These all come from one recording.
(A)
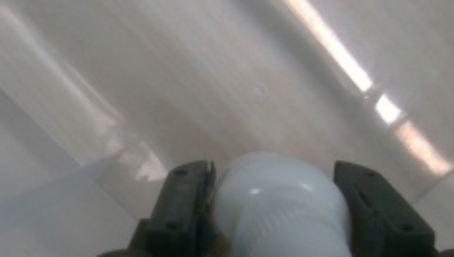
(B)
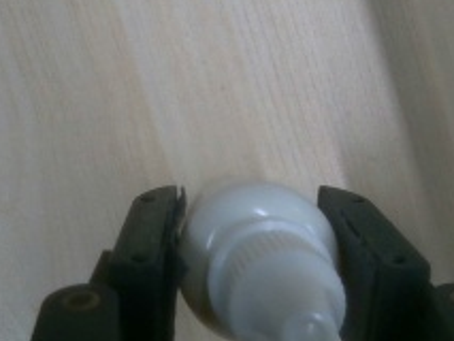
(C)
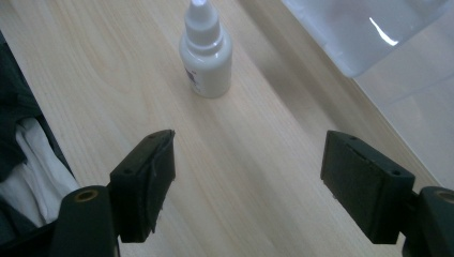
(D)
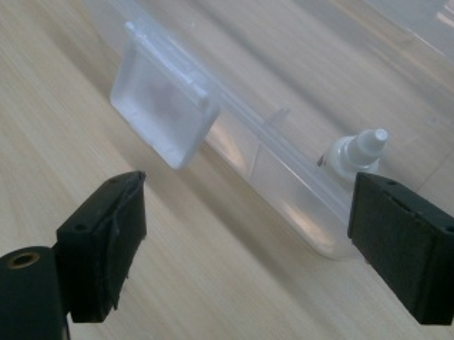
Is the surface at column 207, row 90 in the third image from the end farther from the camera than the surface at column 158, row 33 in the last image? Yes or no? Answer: no
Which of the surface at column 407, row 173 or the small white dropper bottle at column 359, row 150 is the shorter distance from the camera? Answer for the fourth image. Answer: the small white dropper bottle at column 359, row 150
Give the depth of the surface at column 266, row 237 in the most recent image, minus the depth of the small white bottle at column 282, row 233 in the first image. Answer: 15 cm
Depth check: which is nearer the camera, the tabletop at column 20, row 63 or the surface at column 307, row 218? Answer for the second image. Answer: the surface at column 307, row 218
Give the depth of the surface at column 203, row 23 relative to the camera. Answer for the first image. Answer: 16 cm
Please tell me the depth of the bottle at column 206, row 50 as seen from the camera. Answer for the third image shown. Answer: 12 cm
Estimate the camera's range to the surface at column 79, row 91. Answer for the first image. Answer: 16 cm
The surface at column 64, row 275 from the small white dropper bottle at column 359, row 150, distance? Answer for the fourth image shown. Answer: 15 cm
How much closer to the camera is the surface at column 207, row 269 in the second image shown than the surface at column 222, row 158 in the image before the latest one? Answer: 8 cm
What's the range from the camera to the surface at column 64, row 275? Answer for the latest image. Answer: 7 cm
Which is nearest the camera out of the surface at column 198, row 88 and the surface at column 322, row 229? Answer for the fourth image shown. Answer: the surface at column 198, row 88
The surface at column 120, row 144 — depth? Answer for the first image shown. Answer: 16 cm
